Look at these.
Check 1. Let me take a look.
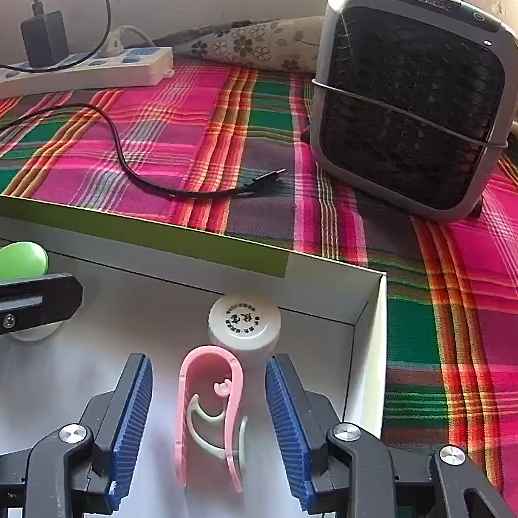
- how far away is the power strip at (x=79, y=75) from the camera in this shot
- The power strip at (x=79, y=75) sits 13.2 inches from the camera.
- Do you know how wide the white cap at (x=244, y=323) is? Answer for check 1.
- The width of the white cap at (x=244, y=323) is 1.1 inches.
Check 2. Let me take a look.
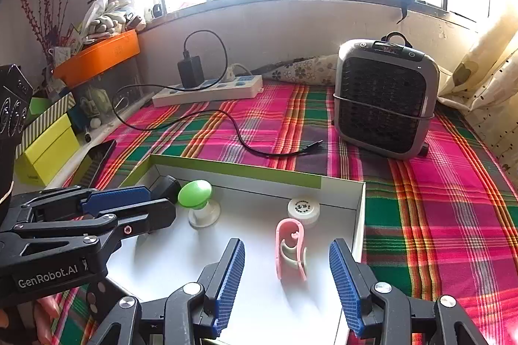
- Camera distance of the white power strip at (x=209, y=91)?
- From where the picture was taken, the white power strip at (x=209, y=91) is about 16.2 inches away.
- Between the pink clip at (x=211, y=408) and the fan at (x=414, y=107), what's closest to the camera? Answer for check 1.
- Of the pink clip at (x=211, y=408) and the fan at (x=414, y=107), nearest the camera position is the pink clip.
